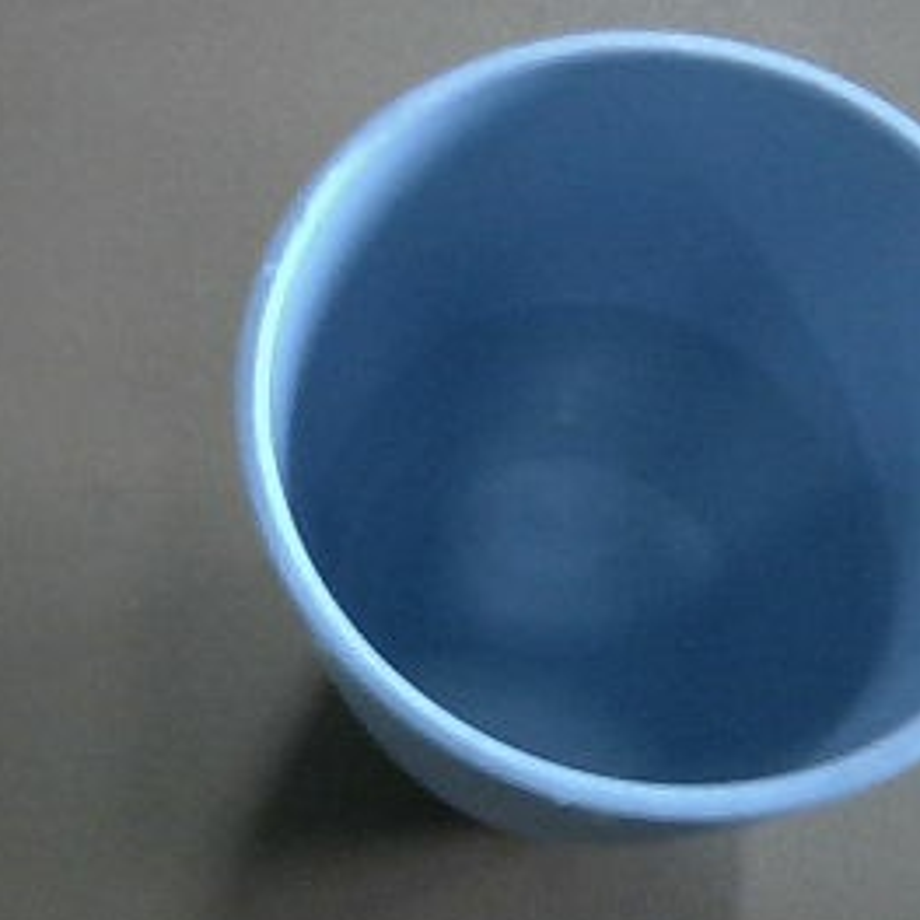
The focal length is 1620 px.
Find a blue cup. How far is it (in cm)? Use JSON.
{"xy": [666, 400], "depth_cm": 22.3}
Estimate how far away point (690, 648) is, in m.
0.24
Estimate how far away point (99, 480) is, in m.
0.26
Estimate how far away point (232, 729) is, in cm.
24.5
